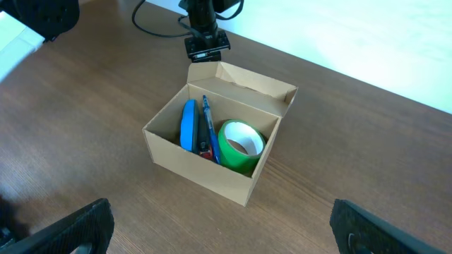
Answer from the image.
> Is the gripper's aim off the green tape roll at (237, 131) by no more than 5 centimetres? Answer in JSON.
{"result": false}
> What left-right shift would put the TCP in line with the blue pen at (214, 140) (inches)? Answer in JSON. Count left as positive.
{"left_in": 0.7}
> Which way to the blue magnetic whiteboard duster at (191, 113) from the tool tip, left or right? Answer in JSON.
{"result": "left"}
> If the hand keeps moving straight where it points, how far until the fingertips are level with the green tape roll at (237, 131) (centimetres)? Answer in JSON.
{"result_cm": 32.5}
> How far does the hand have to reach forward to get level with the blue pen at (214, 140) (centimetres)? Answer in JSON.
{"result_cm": 27.9}
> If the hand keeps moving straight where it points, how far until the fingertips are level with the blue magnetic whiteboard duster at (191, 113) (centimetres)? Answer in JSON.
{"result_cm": 32.4}
